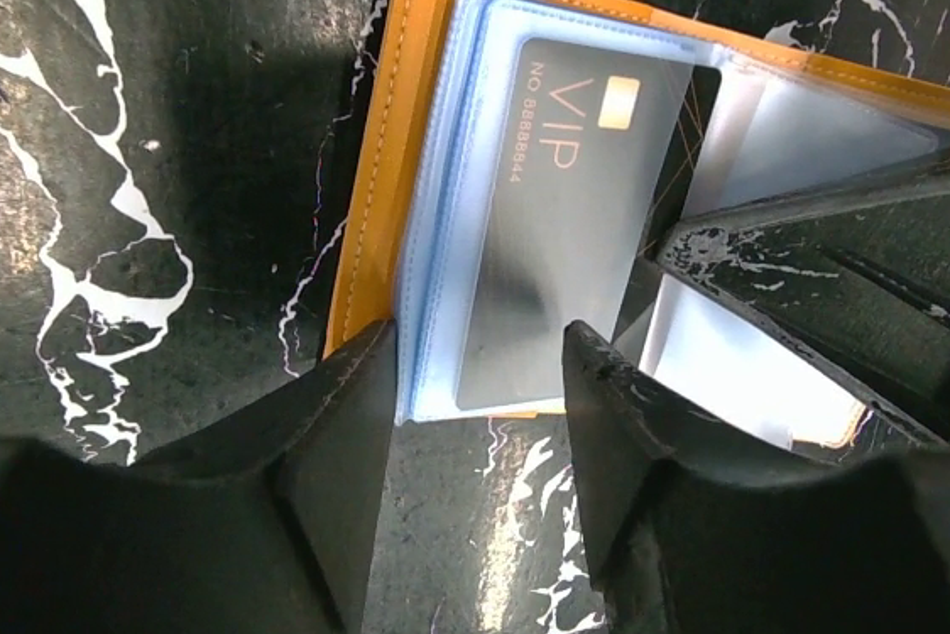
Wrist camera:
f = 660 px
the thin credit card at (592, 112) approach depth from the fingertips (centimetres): 3.1
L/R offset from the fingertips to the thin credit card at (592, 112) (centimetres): right 2.5
